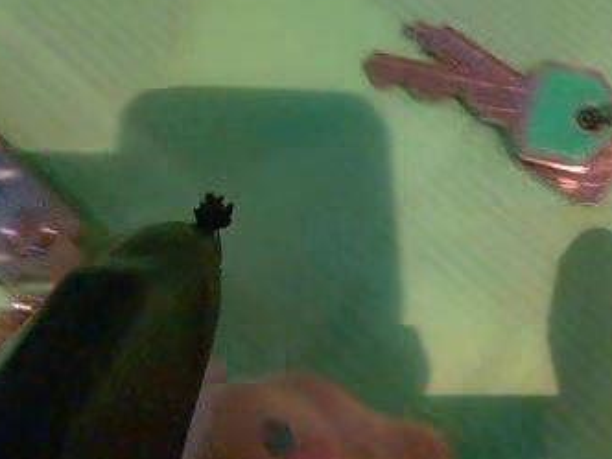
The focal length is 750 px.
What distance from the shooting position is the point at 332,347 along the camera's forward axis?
0.123 meters

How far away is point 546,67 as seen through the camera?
0.442ft

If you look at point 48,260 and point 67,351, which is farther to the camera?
point 48,260

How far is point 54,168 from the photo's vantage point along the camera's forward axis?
0.442ft

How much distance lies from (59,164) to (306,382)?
0.188 feet

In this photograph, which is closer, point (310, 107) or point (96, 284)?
point (96, 284)

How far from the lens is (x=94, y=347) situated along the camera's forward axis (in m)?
0.074

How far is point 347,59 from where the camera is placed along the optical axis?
0.139m

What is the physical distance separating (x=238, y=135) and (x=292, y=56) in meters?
0.018

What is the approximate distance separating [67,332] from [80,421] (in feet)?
0.039

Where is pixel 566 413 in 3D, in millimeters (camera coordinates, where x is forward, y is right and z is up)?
(119, 42, -30)

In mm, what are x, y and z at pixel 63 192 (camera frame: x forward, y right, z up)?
(134, -41, 6)

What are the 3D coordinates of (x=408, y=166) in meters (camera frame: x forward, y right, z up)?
(0.133, 0.018, 0.011)

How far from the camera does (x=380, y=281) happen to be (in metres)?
0.126

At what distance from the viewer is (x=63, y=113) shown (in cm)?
13.7

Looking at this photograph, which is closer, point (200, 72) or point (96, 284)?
point (96, 284)

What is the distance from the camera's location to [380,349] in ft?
0.402

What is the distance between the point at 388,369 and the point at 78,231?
56 mm

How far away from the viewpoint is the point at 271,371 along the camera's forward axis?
12.0 cm

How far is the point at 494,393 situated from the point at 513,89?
0.178 ft

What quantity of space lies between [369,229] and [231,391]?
3.7 cm
